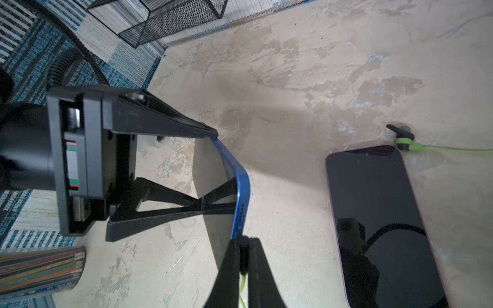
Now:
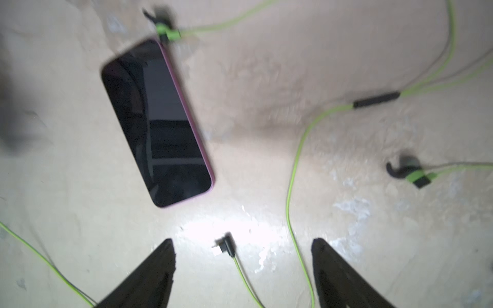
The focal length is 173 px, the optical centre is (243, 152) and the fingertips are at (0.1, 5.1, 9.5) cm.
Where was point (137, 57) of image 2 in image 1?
[368, 156]
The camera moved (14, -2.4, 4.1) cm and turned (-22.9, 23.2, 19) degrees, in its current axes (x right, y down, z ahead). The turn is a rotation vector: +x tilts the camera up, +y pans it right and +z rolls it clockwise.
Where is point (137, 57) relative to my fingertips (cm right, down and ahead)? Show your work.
In image 1: (368, 156)
Lens distortion: small
With the camera's turn undone = (368, 156) rotated by (22.9, -23.2, -19) degrees = (274, 61)
Shift in x = 274 - 137 = 137 px
Pixels from centre = 274 - 243 = 31 px
Depth = (focal length · move right - pixels from centre · move ahead) / shift = (173 · 14 - 31 · 4.1) / 137 = (2422 - 127.1) / 137 = 2294.9 / 137 = 16.8 cm
Right of the camera ≈ -10.3 cm
Down from the camera ≈ -8.6 cm
Offset = (right, down, depth) - fingertips = (-10.3, -8.6, 16.8) - (0.1, 5.1, 9.5) = (-10.4, -13.7, 7.3) cm
Between the fingers? no
